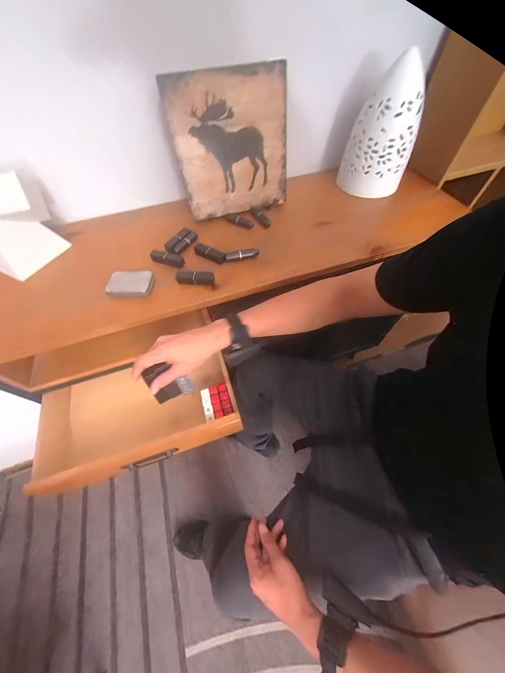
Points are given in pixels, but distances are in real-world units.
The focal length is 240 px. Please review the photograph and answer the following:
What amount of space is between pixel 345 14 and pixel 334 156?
2.008 feet

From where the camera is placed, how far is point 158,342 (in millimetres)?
410

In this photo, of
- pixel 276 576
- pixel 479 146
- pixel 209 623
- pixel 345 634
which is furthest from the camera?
pixel 209 623

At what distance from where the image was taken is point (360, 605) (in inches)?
14.13

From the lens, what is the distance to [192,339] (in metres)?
0.404

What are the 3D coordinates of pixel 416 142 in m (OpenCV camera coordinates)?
(0.419, -0.497, 0.606)

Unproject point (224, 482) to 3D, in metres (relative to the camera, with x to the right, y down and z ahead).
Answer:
(-0.123, 0.639, 1.035)

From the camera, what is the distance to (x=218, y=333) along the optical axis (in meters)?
0.408

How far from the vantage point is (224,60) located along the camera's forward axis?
0.697 m

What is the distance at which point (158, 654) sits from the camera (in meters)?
0.791

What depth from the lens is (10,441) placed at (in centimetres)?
107.6

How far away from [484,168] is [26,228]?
126.2 centimetres

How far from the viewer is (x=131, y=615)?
0.864m

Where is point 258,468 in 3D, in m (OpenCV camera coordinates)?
(0.029, 0.590, 1.055)

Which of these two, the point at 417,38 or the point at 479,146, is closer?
the point at 417,38

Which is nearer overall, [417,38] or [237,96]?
[237,96]

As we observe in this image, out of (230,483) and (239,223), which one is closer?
(239,223)

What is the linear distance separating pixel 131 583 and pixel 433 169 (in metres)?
1.757

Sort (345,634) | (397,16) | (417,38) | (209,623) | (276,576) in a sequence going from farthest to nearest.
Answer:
(209,623) → (417,38) → (397,16) → (276,576) → (345,634)

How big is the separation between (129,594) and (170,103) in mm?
1522

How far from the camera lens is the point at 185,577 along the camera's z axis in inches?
34.73

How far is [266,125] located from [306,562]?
2.890 ft

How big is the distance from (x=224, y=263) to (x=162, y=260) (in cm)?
13.8
